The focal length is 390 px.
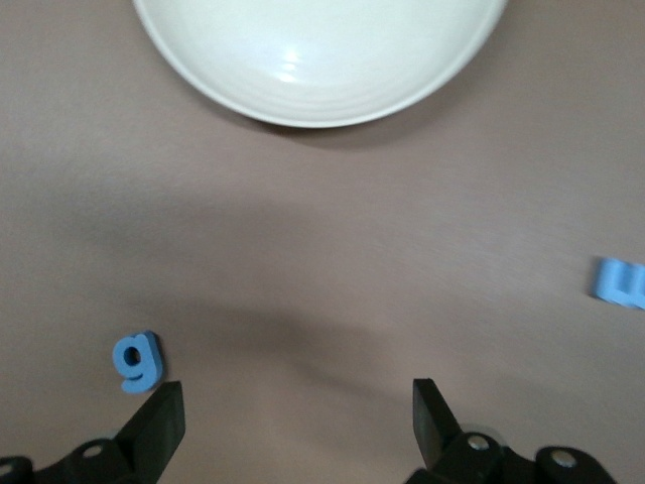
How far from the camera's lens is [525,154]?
0.728 feet

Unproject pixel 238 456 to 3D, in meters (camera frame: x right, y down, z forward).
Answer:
(-0.052, 0.127, 0.231)

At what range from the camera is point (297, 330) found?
228 millimetres

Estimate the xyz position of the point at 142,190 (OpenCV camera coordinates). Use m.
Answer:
(-0.108, -0.032, 0.230)

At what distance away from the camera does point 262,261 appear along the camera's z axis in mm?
228

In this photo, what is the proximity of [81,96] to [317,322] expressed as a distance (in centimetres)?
19.5

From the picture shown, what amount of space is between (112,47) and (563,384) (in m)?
0.33

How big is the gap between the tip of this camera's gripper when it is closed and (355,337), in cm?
7.0

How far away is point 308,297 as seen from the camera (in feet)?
0.75

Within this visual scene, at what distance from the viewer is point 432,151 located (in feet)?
0.73

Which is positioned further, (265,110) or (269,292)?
(269,292)

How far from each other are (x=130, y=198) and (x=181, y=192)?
3.1 centimetres

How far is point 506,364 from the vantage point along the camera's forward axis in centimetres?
22.4

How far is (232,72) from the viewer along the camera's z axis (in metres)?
0.22

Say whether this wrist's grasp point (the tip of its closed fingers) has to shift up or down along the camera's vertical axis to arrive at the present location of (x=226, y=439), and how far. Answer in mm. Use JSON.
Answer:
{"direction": "down", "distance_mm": 57}

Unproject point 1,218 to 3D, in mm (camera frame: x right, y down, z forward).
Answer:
(-196, -15, 234)

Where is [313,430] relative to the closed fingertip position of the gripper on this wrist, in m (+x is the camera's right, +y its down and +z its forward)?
(0.004, 0.050, 0.065)

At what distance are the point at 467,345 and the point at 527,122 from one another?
0.13m

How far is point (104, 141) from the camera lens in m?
0.23

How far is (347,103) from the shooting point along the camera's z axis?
21.2cm

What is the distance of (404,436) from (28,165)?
0.905 ft

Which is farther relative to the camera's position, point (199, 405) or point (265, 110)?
point (199, 405)

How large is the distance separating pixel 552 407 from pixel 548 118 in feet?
0.55

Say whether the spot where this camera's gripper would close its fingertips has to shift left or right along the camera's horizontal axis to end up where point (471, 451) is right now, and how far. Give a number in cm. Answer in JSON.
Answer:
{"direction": "right", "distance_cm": 4.9}
